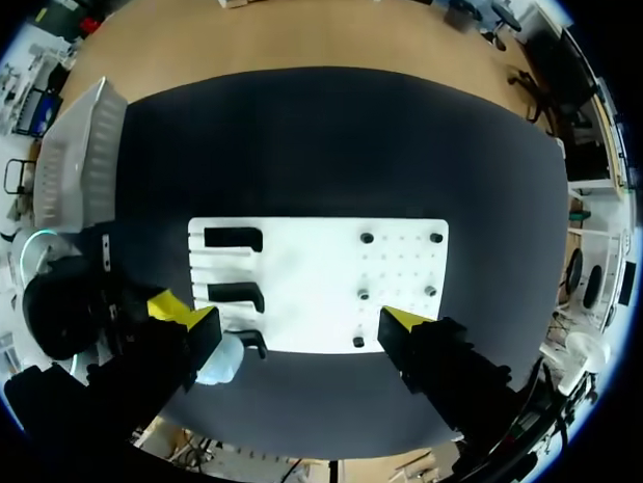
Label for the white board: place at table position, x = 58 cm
How far back from the lens is the spot at pixel <232, 293> (metres)? Reply in plain English. I'd estimate 0.206 m.
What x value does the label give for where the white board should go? 58 cm
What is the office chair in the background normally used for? Sitting on
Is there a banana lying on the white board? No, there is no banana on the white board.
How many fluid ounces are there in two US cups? There are 16 fluid ounces in two US cups.
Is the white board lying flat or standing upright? Lying flat
Is the distance from the camera to the point at <240, 349> greater than the distance to the point at <270, 267>? (Y/N) N.
